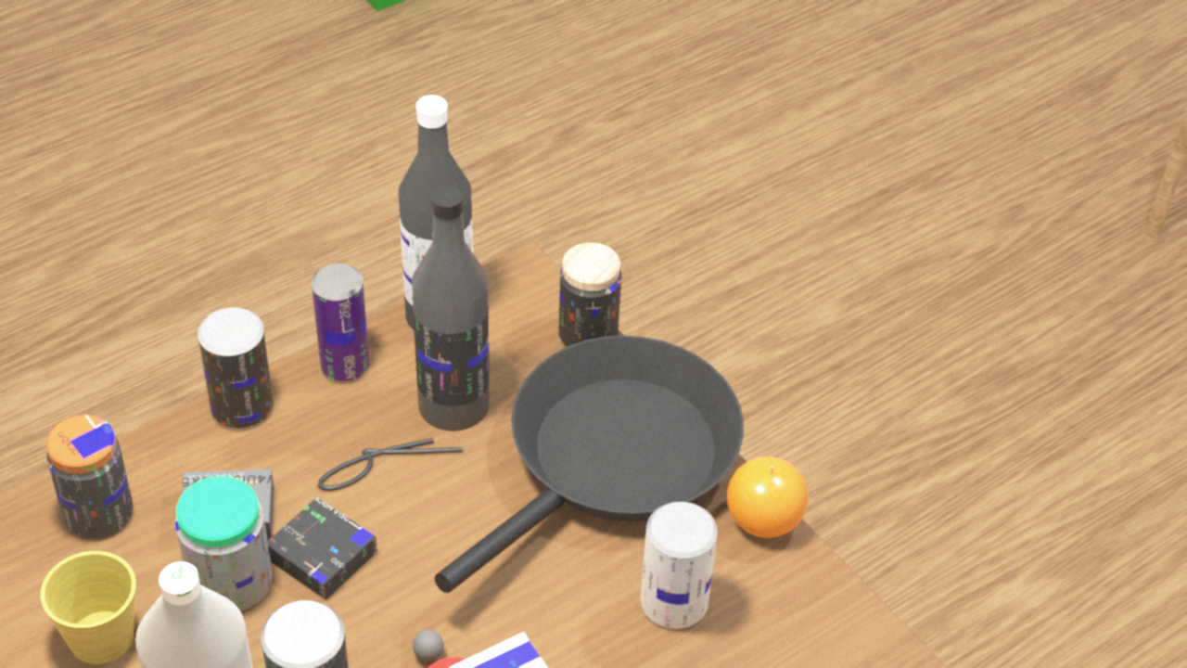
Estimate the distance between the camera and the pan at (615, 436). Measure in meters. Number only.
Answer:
2.04
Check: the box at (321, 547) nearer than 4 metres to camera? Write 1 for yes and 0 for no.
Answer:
1
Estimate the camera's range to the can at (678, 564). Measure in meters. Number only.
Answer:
1.80
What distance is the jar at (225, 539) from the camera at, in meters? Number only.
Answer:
1.79
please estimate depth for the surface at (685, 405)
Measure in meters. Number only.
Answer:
2.07
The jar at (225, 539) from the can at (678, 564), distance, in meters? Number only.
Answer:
0.42
